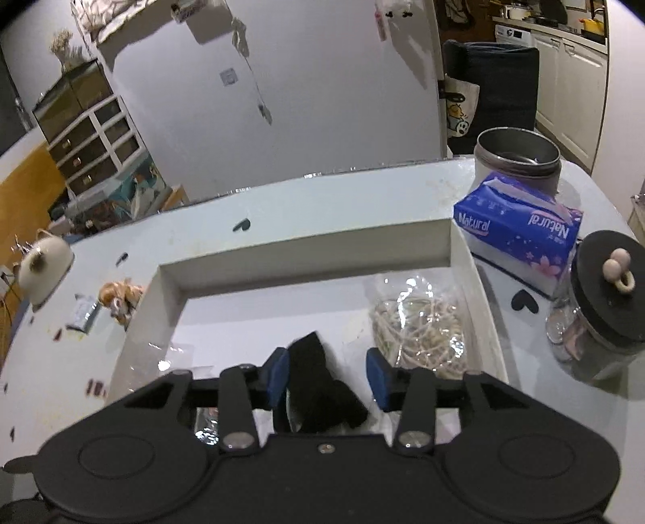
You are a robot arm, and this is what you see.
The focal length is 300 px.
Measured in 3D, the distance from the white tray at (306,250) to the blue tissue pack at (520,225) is 7.8 inches.
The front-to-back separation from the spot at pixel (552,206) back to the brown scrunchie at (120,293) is 4.2 inches.
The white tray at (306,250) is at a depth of 11.2 inches.
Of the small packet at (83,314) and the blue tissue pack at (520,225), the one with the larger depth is the small packet.
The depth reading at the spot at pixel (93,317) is 14.6 inches.
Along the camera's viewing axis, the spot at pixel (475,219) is 9.5 inches out.
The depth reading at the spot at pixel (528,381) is 7.4 inches.
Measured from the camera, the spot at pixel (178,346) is 11.5 inches away.
